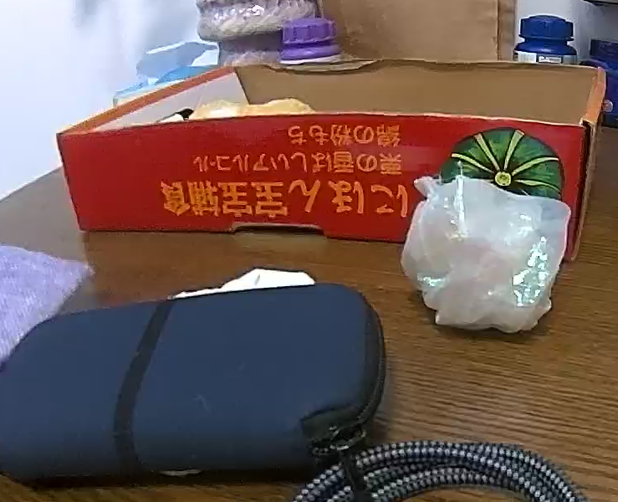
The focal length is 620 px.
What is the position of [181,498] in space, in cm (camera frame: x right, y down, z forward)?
(-4.1, 7.2, 17.6)

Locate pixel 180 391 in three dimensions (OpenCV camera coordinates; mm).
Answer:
(-37, 38, 171)

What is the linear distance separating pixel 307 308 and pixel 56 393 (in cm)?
8.4

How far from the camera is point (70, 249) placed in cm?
39.4

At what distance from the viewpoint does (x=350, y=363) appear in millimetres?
172

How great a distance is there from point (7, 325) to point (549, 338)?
22.1 centimetres

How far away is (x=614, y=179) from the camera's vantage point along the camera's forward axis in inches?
15.57

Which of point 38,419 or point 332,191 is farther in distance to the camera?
point 332,191

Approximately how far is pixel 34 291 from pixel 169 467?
139 mm

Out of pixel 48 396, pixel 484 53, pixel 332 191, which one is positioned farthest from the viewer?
pixel 484 53

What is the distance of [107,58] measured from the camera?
0.91m

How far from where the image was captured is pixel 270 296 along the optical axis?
20.4 cm

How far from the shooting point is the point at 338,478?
0.16 meters

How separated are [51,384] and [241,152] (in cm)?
17.8

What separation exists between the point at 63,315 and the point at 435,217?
0.464ft

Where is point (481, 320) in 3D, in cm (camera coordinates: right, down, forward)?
(6.2, 2.5, 21.6)

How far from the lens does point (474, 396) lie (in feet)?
0.66

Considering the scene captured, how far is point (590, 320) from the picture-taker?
0.24 meters

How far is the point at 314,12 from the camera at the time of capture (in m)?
0.67

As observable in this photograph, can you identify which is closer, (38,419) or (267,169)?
(38,419)

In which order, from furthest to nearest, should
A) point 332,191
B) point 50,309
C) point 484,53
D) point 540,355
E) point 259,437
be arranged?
point 484,53 → point 332,191 → point 50,309 → point 540,355 → point 259,437

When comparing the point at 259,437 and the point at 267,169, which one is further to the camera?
the point at 267,169

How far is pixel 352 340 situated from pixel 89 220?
28.7 cm
